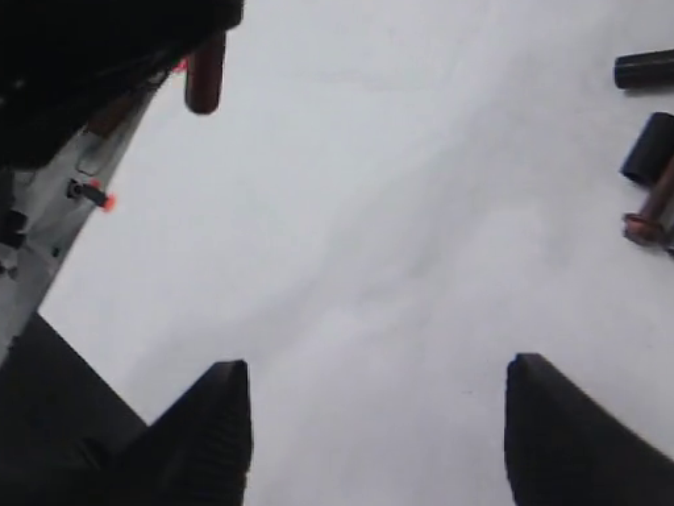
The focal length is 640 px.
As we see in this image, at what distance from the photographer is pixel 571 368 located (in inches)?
12.06

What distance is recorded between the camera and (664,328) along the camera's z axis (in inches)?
11.22

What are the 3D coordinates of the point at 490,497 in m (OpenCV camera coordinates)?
(0.073, 0.115, 0.314)

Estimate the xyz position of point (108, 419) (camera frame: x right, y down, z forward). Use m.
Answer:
(-0.175, 0.127, 0.521)

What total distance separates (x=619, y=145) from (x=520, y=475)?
25.4 cm

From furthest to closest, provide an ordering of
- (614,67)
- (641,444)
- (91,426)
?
1. (91,426)
2. (614,67)
3. (641,444)

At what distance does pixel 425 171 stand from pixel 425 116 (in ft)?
0.134

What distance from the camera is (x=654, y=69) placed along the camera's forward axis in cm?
30.8

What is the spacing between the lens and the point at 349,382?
0.388 m

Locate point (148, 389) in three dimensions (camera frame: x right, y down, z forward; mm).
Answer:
(-142, 102, 508)

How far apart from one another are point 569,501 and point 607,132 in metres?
0.278

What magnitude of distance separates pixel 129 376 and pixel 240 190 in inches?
6.66

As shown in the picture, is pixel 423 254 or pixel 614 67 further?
pixel 423 254

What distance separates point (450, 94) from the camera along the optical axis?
16.03 inches

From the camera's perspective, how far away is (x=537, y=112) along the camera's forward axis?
361 mm

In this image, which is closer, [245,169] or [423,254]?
[423,254]

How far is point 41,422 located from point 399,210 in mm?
376

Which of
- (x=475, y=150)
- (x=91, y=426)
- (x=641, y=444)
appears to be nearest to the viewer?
(x=641, y=444)

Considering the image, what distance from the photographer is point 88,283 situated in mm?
618

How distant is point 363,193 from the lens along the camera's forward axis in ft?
1.411

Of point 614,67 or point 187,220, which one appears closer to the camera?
point 614,67

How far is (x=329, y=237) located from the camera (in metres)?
0.437
